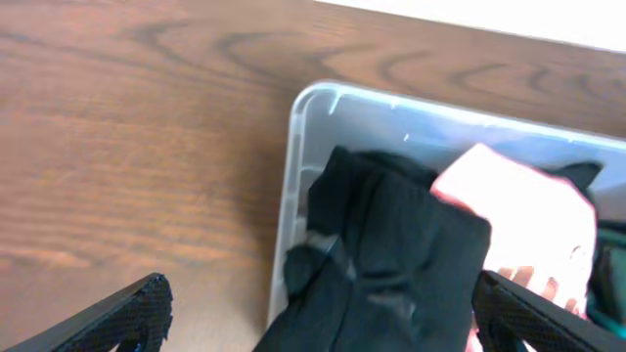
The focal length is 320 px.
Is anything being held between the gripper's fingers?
No, the fingers are spread apart and nothing appears to be gripped between them.

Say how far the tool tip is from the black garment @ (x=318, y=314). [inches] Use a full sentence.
Measured from the fingertips, the black garment @ (x=318, y=314) is 3.3 inches away.

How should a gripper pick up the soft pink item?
Pinch a loose fold of it and lift slowly, so the dark items next to it don't come along.

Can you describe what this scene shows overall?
A pale, translucent plastic bin sits on a brown wood-grain surface, with crumpled black and pink fabric-like items inside it. Parts of two dark gripper fingers show at the bottom corners, and a bright white area is visible along the top right edge.

